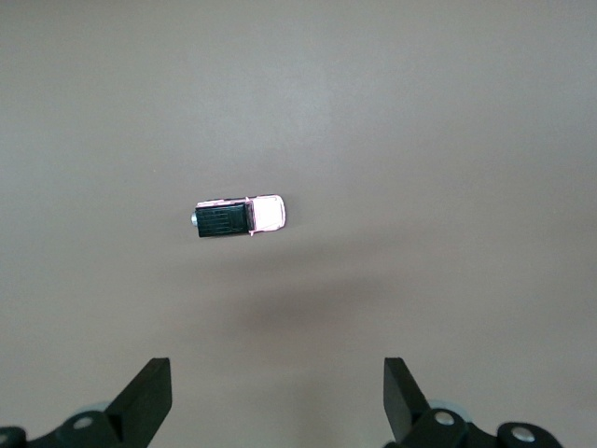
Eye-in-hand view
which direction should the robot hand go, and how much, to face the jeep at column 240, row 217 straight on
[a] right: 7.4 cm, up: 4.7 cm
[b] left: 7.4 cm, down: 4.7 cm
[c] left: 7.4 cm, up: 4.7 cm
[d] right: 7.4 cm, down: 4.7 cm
[c]
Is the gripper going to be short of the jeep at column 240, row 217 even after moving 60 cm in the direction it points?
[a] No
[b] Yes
[a]
